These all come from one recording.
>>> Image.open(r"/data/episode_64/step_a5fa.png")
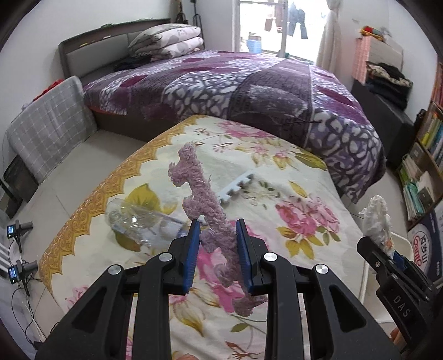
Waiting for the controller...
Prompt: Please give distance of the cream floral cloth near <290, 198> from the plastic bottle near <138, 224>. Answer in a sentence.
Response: I'd say 297 millimeters.

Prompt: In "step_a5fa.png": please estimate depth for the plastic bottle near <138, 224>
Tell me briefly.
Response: Looks like 281 millimeters.

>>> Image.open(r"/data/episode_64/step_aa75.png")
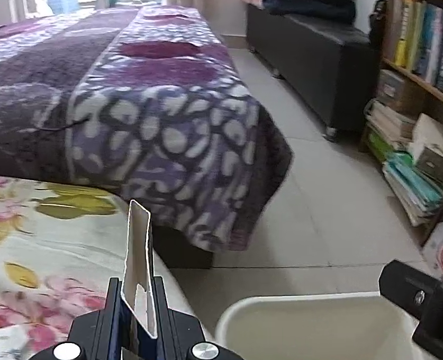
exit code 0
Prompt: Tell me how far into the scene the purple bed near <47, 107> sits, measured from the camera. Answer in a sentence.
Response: The camera is 429 millimeters from the purple bed near <47, 107>.

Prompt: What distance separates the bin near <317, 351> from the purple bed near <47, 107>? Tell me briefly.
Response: Close to 499 millimeters.

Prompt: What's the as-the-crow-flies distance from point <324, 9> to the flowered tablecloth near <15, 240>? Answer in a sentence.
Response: It's about 1650 millimeters.

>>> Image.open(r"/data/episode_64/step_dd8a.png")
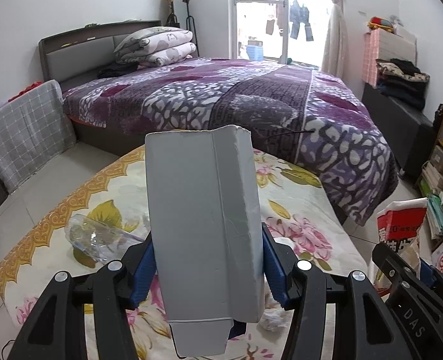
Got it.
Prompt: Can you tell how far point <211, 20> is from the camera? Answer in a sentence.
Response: It's about 1961 millimeters away.

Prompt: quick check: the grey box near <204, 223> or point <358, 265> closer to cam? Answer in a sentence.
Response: The grey box near <204, 223> is closest.

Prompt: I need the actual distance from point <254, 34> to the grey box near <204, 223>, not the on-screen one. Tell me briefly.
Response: Just about 2764 millimeters.

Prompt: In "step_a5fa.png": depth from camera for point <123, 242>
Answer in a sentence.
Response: Point <123, 242> sits about 263 millimeters away.

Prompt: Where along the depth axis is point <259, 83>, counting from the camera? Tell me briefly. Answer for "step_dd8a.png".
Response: Depth: 689 millimeters.

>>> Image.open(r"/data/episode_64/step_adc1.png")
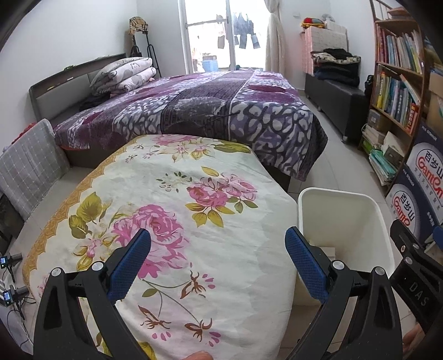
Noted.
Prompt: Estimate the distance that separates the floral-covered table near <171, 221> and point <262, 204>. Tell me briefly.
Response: 174 millimeters or so.

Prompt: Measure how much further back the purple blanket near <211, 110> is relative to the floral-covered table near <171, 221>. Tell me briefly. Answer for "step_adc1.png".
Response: Close to 230 millimeters.

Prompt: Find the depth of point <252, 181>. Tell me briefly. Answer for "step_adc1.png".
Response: Maybe 385 millimeters.

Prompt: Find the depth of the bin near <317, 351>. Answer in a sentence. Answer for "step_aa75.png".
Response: Its depth is about 345 millimeters.

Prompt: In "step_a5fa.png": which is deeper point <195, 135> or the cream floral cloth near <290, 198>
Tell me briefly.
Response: Point <195, 135>, by depth.

